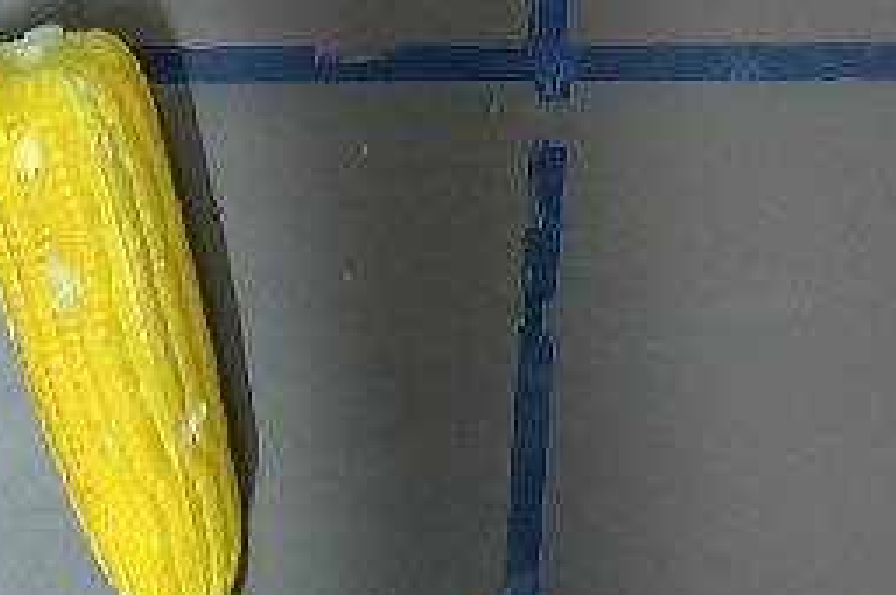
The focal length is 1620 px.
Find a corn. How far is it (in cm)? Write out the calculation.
Position in the image: (54, 113)
Edges: (25, 378), (208, 332)
Size in pixels = sqrt((208 - 25)**2 + (378 - 332)**2) = 189 px
Actual size ~ 4.7 cm
Depth = focal length * actual size / size in pixels = 1620 * 4.7 / 189 = 40.3 cm
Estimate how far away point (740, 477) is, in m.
0.460
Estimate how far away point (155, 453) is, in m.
0.402
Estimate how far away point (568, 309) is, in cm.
44.4
